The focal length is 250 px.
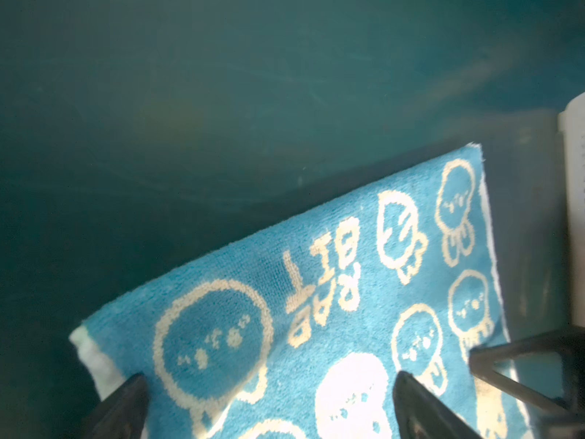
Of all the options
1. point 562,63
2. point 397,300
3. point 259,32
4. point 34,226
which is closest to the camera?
point 34,226

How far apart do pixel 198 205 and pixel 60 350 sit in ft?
0.23

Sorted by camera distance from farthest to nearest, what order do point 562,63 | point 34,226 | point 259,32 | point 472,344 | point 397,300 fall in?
point 562,63 > point 472,344 > point 397,300 > point 259,32 > point 34,226

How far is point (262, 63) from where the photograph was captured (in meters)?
0.12

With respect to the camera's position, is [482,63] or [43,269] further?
[482,63]

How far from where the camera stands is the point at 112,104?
3.57 inches

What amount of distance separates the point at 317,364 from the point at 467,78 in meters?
0.23

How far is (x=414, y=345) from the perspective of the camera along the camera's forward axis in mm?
162

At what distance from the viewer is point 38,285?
0.08 m

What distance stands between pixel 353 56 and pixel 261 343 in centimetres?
15.7

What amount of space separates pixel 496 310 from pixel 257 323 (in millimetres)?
211

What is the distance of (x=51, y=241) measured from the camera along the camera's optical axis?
80mm

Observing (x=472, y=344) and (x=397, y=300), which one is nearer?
(x=397, y=300)

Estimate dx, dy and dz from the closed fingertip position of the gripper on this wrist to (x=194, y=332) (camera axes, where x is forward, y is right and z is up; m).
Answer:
(0.005, -0.031, 0.011)

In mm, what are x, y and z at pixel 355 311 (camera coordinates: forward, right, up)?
(139, 34, -48)

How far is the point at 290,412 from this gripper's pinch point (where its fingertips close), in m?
0.04

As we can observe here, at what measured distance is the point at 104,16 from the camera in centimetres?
9.1

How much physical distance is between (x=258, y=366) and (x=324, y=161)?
0.10m

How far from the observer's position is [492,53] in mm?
224

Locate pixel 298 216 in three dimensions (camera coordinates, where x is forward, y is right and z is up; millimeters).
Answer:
(127, 2, 1)

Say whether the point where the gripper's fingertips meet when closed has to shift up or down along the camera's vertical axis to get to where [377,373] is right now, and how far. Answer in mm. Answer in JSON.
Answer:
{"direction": "down", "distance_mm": 30}

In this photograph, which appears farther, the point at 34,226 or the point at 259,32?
the point at 259,32

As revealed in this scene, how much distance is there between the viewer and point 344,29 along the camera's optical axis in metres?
0.15

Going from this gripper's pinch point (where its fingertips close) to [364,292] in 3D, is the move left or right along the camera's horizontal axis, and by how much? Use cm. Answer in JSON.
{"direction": "right", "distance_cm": 4.9}

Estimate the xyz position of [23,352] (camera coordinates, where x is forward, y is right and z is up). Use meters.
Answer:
(0.074, -0.093, -0.042)

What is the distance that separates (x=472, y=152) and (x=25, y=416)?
0.28m

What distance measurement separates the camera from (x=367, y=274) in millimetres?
144
